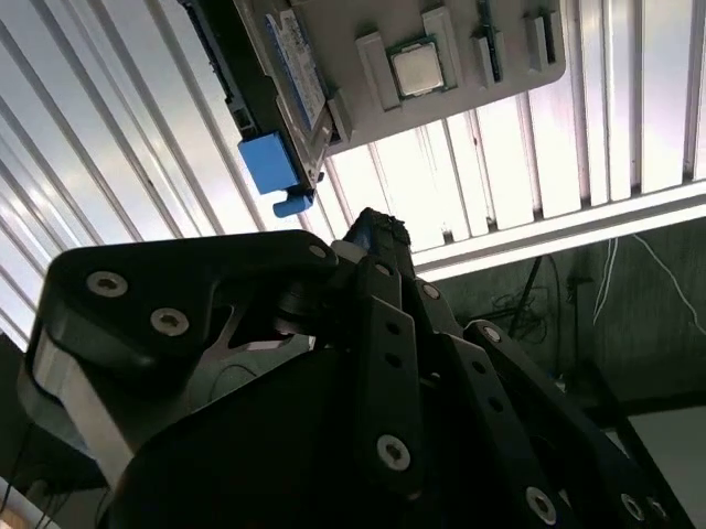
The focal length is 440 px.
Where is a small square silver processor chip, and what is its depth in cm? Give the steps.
Location: (417, 68)
Opposite edges: (411, 45), (423, 93)
Apparent span = √((423 - 411)² + (93 - 45)²) = 49 px
Real span ≈ 3.3 cm
Distance = focal length × real span / apparent span = 440 × 3.3 / 49 = 29.6 cm
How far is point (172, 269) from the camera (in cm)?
8.3
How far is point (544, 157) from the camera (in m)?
0.36
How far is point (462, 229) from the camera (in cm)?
39.5
